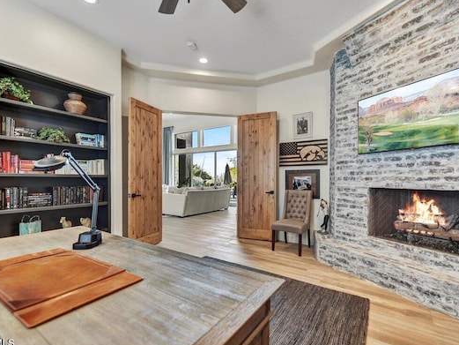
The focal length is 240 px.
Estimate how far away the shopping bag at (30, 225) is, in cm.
274.4
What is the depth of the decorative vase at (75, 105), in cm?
306.8
